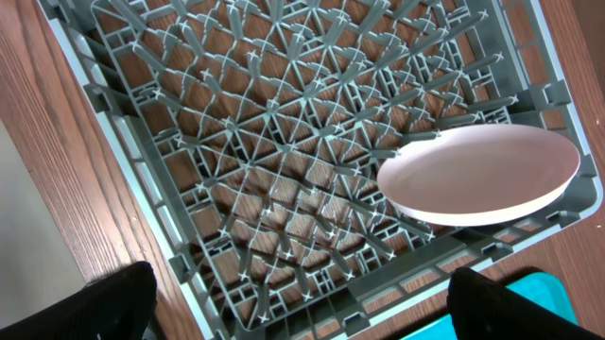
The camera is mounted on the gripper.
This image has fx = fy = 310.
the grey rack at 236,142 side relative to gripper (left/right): left
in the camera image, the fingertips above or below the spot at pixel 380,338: above
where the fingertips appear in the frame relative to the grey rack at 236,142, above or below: below
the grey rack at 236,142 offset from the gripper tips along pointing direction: 0.307 meters
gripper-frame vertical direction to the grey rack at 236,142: down
